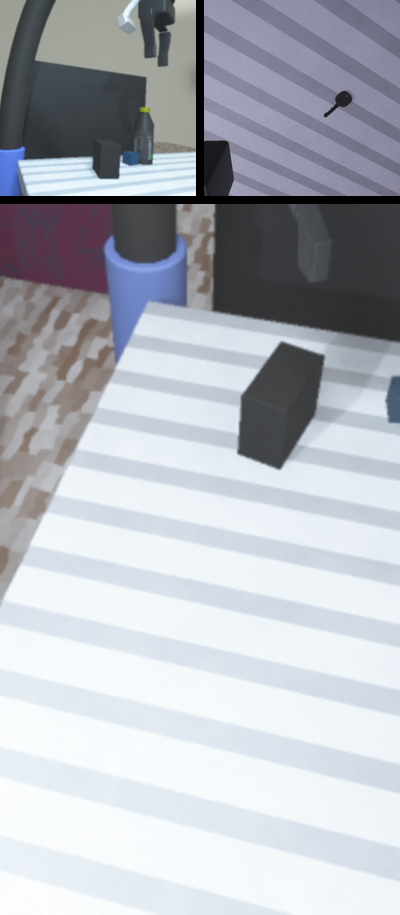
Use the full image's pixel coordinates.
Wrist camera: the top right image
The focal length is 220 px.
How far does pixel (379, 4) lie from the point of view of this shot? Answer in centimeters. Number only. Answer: 29.9
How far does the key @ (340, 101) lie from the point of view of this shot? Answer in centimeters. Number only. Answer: 35.1
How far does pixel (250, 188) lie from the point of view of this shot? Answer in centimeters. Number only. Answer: 42.1
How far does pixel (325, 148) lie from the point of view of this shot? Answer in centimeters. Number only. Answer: 39.0
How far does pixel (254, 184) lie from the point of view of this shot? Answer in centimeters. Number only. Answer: 41.7
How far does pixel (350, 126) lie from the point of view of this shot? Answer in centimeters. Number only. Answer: 37.5
